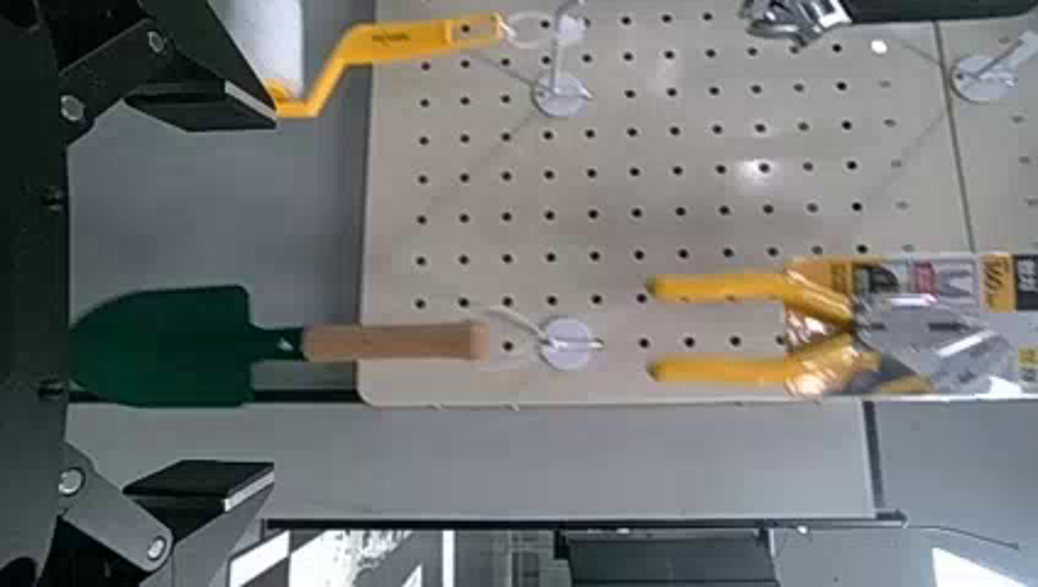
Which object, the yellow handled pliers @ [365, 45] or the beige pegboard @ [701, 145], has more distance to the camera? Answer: The beige pegboard.
